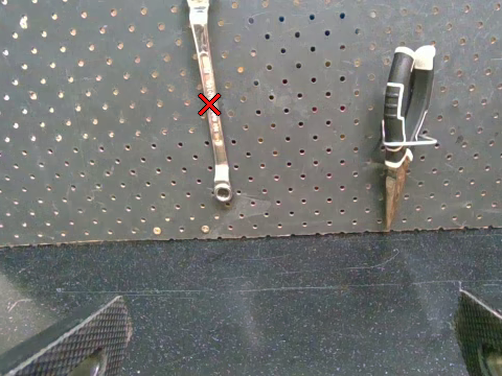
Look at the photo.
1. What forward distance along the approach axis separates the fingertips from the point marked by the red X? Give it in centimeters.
23.4cm
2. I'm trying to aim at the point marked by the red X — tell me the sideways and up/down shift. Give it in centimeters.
left 8.3cm, then up 0.5cm
